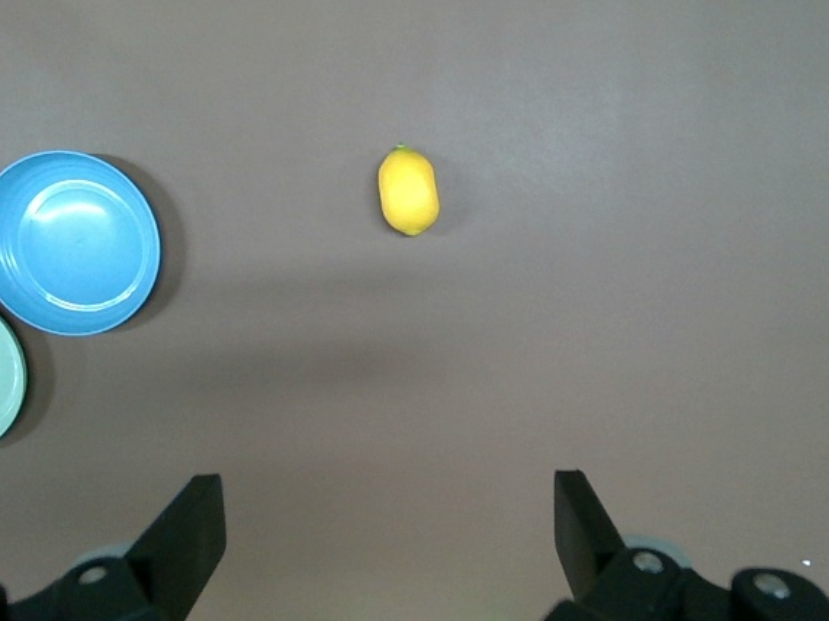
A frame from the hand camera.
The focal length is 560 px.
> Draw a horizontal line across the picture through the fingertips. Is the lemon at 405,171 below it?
no
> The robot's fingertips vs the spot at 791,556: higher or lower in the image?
higher
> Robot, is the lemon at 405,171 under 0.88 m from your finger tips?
yes
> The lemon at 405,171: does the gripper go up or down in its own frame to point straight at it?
up
